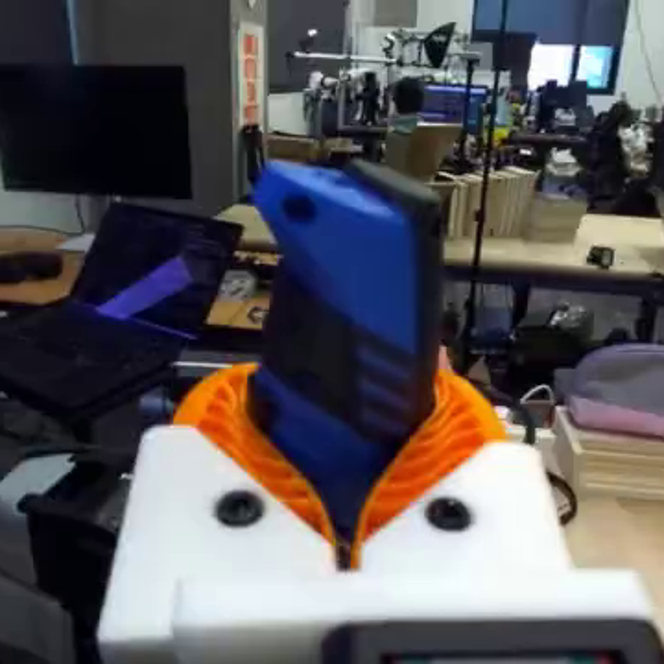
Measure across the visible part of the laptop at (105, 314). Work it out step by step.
Physical size ≈ 41.1 cm
Edges: (3, 391), (228, 223)
Size in pixels = √((228 - 3)² + (391 - 223)²) = 281 px
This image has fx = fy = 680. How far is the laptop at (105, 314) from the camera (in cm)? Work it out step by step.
Distance = focal length · physical size / size in pixels = 680 · 41.1 / 281 = 99.5 cm
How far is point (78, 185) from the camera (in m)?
1.846
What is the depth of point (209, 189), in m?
2.960
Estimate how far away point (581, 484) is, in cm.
72.6
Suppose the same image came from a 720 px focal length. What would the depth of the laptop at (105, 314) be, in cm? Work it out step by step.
Distance = focal length · physical size / size in pixels = 720 · 41.1 / 281 = 105.3 cm
